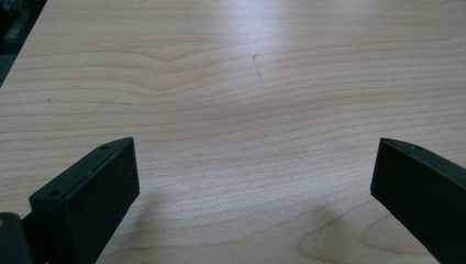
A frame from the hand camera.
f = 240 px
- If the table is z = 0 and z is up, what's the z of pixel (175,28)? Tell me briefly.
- Its height is 0.0 inches.
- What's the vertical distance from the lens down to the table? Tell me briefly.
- The camera is at 4.2 inches.
